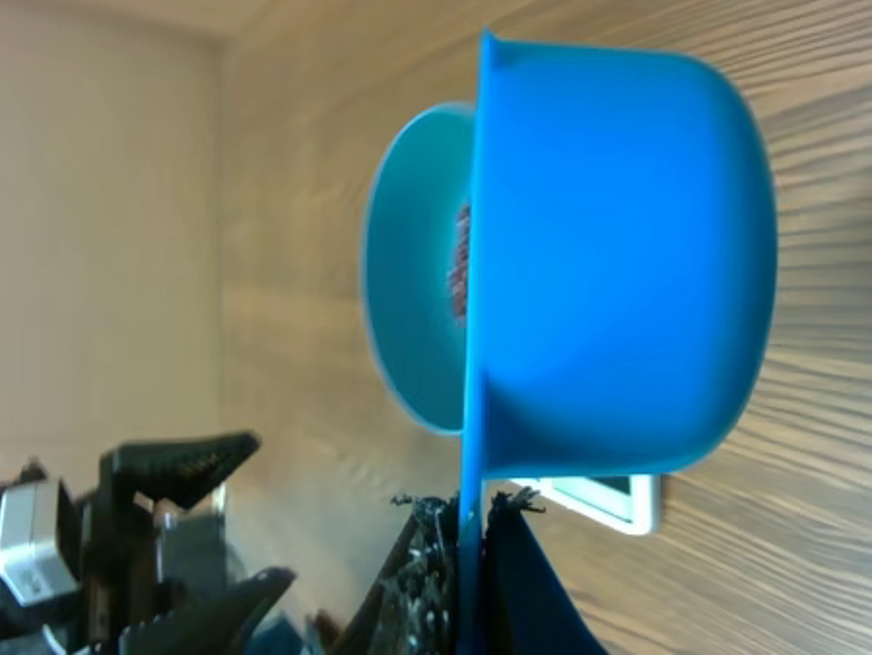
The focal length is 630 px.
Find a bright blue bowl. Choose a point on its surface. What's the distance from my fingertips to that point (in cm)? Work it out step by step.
Where the fingertips would meet: pixel (482, 533), depth ≈ 9.5 cm
Bright blue bowl: pixel (418, 199), depth ≈ 38.6 cm
Forward = object depth − fingertip depth = 38.6 − 9.5 = 29.1 cm
Right of the fingertips ≈ -4.0 cm
Down from the fingertips ≈ -9.8 cm
Distance = √(forward² + right² + down²) = √(29.1² + (-4.0)² + (-9.8)²) = 31.0 cm
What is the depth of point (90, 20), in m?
0.874
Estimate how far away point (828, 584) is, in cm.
27.1
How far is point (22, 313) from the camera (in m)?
0.872
